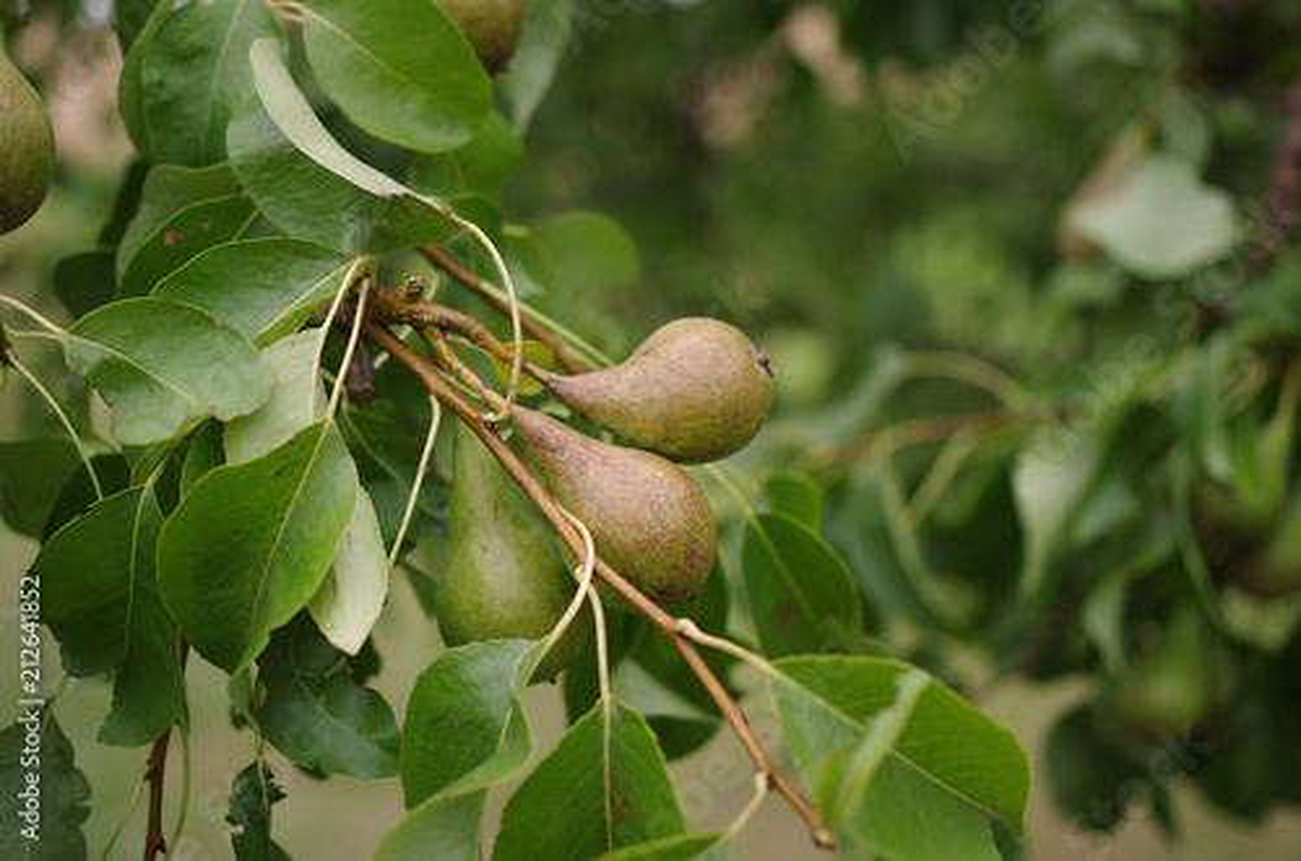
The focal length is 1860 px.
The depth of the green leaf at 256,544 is 17.6 inches.
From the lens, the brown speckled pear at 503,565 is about 18.4 inches away.
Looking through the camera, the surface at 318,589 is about 17.9 inches away.
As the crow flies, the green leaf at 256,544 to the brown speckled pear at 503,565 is 2.4 inches.
